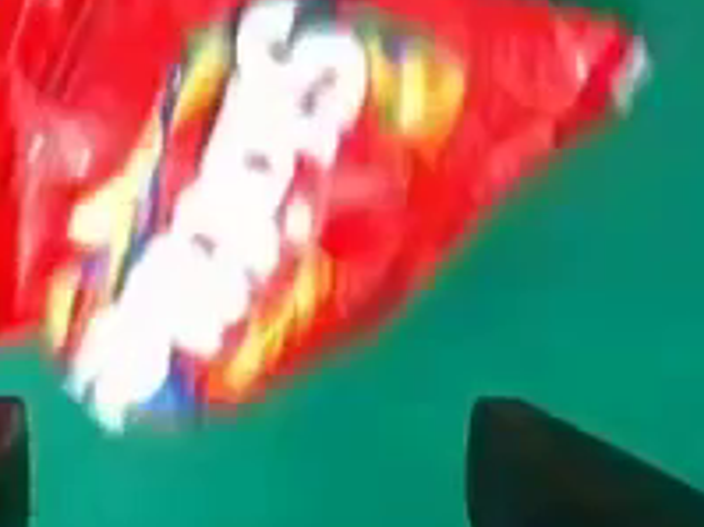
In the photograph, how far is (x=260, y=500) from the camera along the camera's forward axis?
20.6 centimetres

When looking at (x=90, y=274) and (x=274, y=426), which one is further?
(x=274, y=426)

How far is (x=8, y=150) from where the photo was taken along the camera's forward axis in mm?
133

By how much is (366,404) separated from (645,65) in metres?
0.07

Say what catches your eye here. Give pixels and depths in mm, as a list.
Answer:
- packet (242, 143): 125 mm

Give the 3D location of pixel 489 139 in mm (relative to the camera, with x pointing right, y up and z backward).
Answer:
(14, 13, -128)

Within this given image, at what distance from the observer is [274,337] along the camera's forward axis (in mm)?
134

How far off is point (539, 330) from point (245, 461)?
5.9 cm

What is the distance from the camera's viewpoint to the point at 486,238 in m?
0.16

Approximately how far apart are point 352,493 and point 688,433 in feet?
0.18

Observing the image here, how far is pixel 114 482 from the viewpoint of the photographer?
0.680 feet

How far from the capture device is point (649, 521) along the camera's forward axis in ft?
0.27

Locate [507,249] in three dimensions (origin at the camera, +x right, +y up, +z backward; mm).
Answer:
(20, 2, -161)

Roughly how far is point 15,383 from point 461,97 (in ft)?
0.34

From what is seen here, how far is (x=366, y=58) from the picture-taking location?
0.12 meters

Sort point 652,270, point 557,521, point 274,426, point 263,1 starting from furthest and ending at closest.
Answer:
1. point 274,426
2. point 652,270
3. point 263,1
4. point 557,521

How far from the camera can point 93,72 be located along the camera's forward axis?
4.91 inches

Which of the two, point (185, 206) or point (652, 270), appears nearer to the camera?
point (185, 206)
